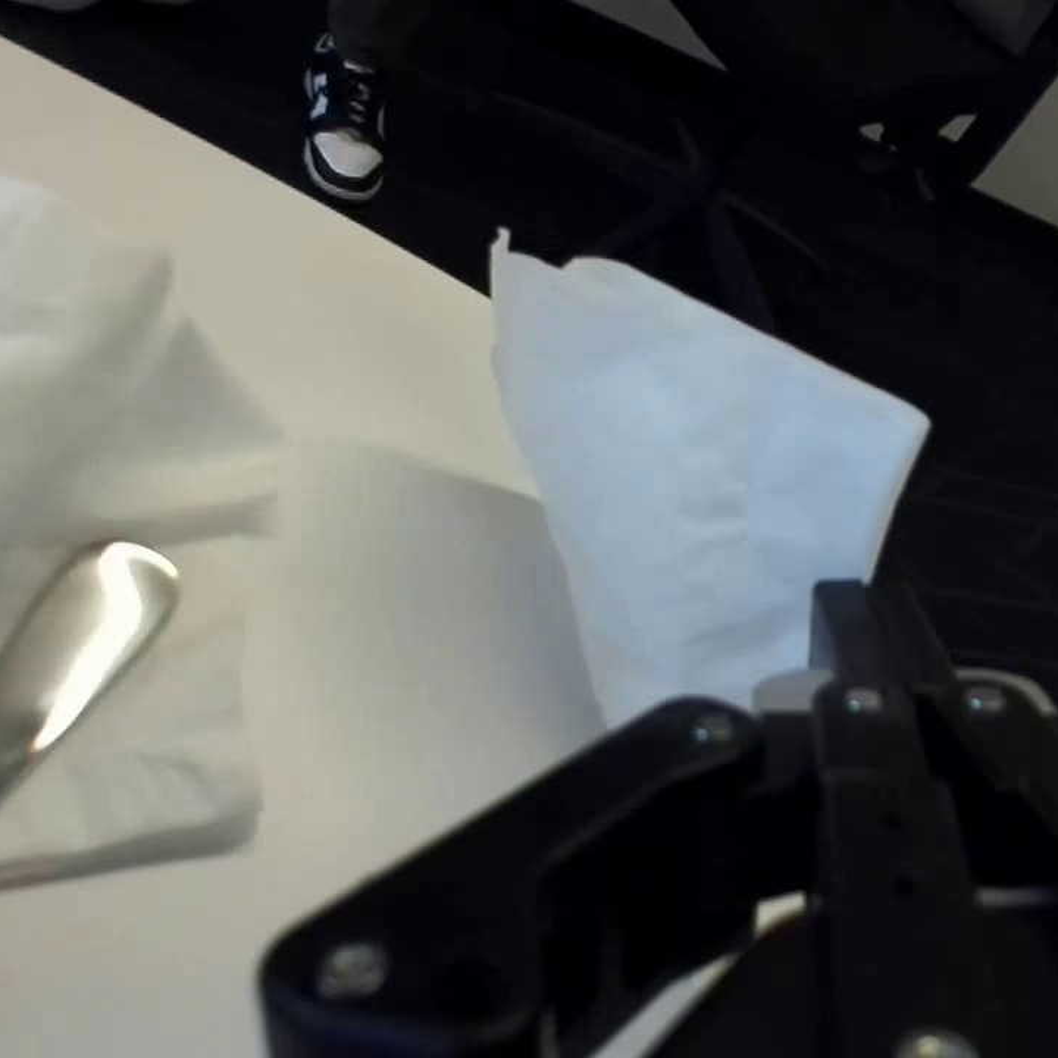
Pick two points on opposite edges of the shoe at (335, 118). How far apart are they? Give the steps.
Actual size ≈ 9.8 cm
Endpoints: (309, 118), (382, 118)
Size in the image = 382 - 309 = 73 px
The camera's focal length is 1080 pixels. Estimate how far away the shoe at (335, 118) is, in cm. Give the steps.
Distance from the camera = focal length × actual size / size in the image = 1080 × 9.8 / 73 = 145.0 cm
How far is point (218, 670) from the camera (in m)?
0.189
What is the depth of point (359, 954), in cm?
8.7
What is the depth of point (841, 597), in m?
0.159
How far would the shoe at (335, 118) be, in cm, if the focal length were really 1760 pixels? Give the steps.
Distance from the camera = focal length × actual size / size in the image = 1760 × 9.8 / 73 = 236.3 cm
